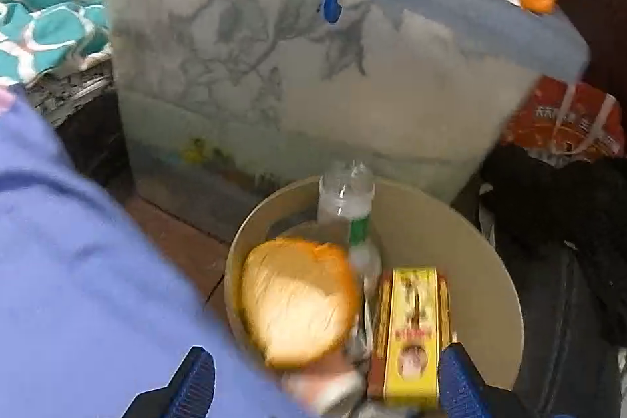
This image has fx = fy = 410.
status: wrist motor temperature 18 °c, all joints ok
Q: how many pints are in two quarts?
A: four pints
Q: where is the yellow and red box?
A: it's inside the round bin.
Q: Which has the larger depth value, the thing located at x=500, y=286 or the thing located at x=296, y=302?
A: Ranking the thing located at x=500, y=286 and the thing located at x=296, y=302 by depth, the farther comes out as the thing located at x=500, y=286.
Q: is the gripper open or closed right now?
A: it's open, with the two jaws well apart.
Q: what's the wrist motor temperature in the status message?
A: the wrist motor temperature is 18 °c.
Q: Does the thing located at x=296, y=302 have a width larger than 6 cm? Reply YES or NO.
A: YES
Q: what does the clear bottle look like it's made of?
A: it looks like it's made of clear plastic.
